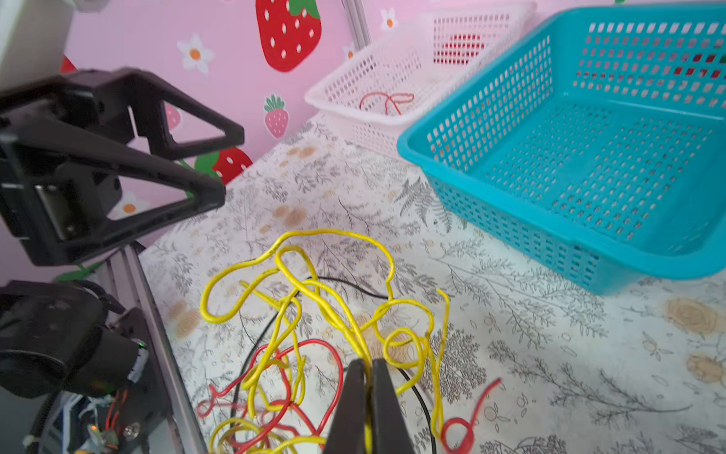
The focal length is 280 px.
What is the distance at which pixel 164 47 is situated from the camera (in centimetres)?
50.8

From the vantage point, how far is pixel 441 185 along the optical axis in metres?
0.306

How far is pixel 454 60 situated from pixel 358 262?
19.00 inches

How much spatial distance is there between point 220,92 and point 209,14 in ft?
0.424

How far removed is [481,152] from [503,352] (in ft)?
0.813

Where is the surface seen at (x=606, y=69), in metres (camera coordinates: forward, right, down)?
(0.371, 0.340, -0.206)

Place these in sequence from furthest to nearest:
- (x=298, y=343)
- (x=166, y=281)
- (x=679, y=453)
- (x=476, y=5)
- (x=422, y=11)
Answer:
1. (x=422, y=11)
2. (x=476, y=5)
3. (x=166, y=281)
4. (x=298, y=343)
5. (x=679, y=453)

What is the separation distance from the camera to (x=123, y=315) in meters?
0.427

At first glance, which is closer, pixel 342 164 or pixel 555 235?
pixel 555 235

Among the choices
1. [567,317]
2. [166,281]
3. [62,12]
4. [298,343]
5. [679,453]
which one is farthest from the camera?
[166,281]

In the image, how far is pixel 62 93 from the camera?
0.157 m

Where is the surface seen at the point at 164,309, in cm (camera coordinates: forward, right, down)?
(42.4, -29.7, 11.5)

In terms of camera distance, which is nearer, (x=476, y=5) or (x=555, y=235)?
(x=555, y=235)

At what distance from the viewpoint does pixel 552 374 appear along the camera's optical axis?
8.83 inches

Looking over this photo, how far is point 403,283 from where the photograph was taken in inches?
12.58

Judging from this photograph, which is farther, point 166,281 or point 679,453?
point 166,281

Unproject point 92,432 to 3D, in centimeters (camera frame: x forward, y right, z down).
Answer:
(30.5, -28.6, 20.4)

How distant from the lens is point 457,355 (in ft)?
0.838

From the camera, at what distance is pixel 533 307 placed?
0.848ft

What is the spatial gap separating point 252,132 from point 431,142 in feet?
1.635

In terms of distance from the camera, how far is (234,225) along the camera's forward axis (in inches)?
19.74

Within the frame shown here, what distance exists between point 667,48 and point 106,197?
57.5 centimetres

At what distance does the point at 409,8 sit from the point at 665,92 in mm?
512
